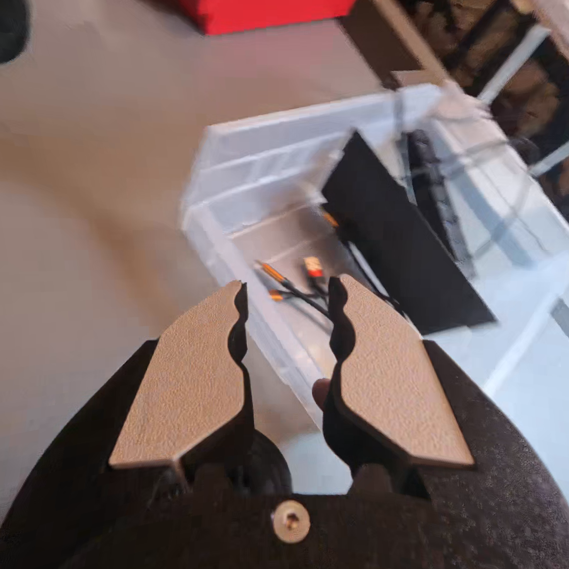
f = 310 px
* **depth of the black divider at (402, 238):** 26.1 cm
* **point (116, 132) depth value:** 27.5 cm
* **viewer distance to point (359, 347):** 8.9 cm
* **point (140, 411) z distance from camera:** 7.1 cm
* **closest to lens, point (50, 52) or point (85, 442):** Point (85, 442)
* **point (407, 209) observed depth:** 24.5 cm
